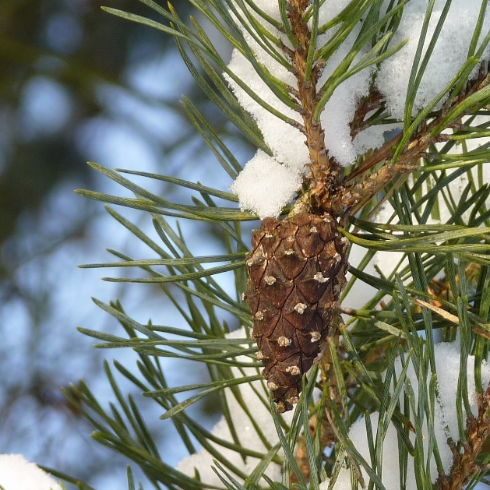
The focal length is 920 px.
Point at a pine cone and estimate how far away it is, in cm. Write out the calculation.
Location: (293, 296)
Edges: (279, 411), (304, 212)
Size in pixels = √((304 - 279)² + (411 - 212)²) = 201 px
Physical size ≈ 4.7 cm
Depth = focal length · physical size / size in pixels = 920 · 4.7 / 201 = 21.5 cm
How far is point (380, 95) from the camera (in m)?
0.222
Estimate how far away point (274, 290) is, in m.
0.214
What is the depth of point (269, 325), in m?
0.216
